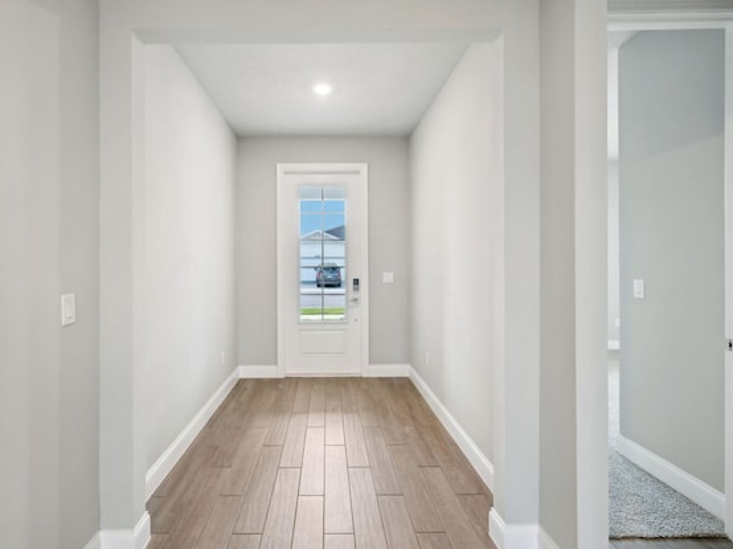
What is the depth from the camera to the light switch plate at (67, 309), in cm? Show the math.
Edges: (68, 293), (68, 325)
Physical span across the line of sight ≈ 12.3 cm
Span in the image = 325 − 293 = 32 px
Focal length ≈ 430 px
Distance from the camera = focal length × physical span / span in the image = 430 × 12.3 / 32 = 165.3 cm
